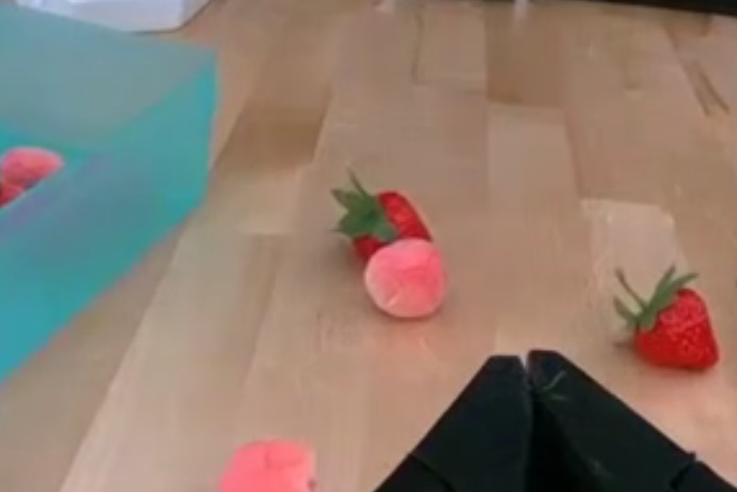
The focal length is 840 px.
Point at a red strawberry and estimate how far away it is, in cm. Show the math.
Pixel: (673, 333)
Edges: (664, 277), (669, 367)
Span in the image = √((669 - 664)² + (367 - 277)²) = 90 px
Physical span ≈ 3.7 cm
Distance from the camera = focal length · physical span / span in the image = 840 · 3.7 / 90 = 34.5 cm
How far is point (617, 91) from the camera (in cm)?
55.3
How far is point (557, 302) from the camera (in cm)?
36.7
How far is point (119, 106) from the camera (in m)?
0.38
